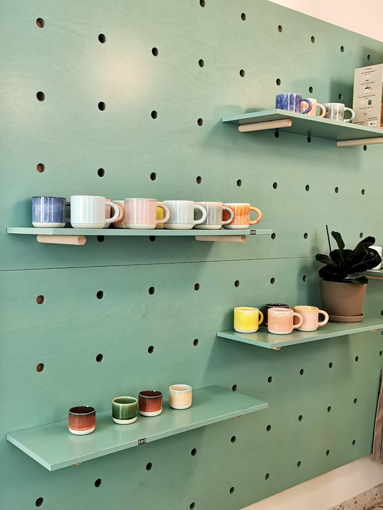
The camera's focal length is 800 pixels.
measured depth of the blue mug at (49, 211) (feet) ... 6
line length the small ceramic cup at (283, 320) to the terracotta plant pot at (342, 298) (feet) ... 1
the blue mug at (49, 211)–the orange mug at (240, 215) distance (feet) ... 2
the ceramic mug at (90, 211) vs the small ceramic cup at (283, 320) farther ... small ceramic cup
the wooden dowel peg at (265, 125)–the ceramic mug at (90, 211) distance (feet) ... 2
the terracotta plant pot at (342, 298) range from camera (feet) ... 8
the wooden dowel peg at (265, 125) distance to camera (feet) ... 7
